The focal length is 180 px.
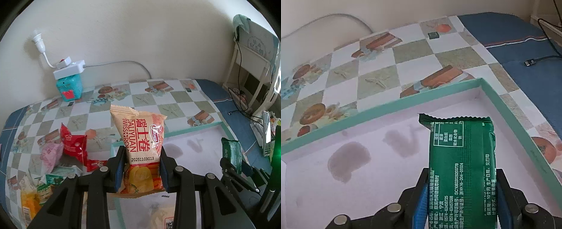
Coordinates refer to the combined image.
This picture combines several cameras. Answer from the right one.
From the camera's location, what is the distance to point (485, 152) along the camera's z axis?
10.4cm

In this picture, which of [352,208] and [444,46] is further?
[444,46]

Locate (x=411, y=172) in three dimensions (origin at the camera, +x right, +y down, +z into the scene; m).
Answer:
(-0.011, 0.056, 0.175)

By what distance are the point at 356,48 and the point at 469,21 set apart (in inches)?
10.24

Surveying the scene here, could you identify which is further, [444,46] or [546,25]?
[546,25]

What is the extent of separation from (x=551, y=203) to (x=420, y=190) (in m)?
0.127

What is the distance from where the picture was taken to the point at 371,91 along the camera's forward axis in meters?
0.263

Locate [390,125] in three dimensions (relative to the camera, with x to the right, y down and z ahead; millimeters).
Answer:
(-37, 12, 215)

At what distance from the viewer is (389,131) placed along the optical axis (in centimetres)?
21.0

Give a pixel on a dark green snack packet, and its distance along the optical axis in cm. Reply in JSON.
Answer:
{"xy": [461, 171], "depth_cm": 10.1}

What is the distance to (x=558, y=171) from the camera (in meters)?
0.146

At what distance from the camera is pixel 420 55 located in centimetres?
30.4

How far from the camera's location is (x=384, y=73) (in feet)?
0.935

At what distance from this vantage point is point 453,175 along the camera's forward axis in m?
0.101

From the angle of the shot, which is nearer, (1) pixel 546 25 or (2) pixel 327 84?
(2) pixel 327 84

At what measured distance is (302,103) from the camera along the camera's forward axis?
0.924 ft

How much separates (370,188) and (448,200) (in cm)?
10.3

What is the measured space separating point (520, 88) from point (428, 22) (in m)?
0.253
